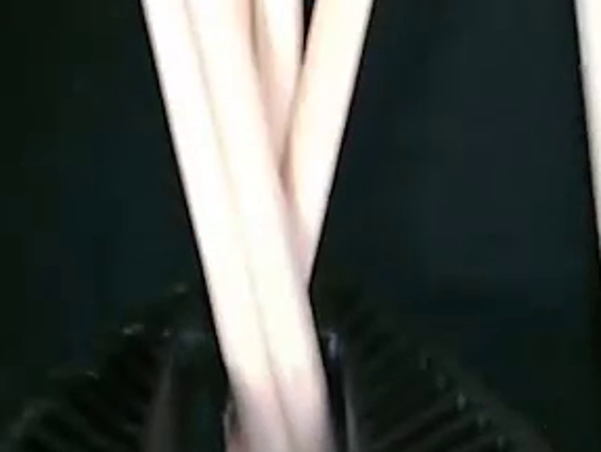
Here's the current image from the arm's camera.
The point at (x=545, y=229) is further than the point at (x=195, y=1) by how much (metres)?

0.024 metres.

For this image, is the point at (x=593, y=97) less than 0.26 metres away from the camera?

Yes.

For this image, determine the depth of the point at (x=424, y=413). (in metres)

0.105 metres.

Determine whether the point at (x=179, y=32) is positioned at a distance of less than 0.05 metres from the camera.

No.

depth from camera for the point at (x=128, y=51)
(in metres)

0.122 metres.

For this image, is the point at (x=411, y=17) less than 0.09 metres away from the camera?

No.

